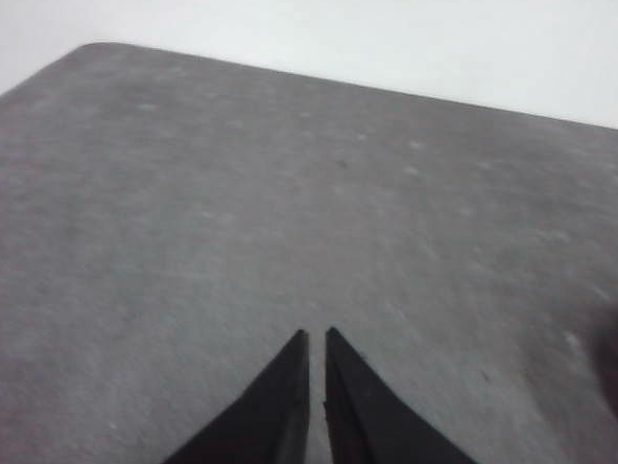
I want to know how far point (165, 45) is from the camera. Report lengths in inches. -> From the viewpoint of this photo, point (165, 45) is 27 inches away.
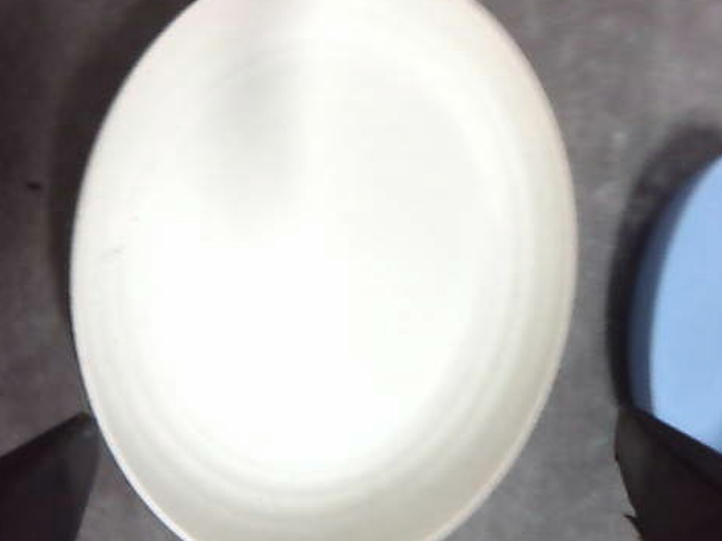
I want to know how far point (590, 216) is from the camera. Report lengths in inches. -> From the viewpoint of this photo, point (590, 216) is 13 inches away.
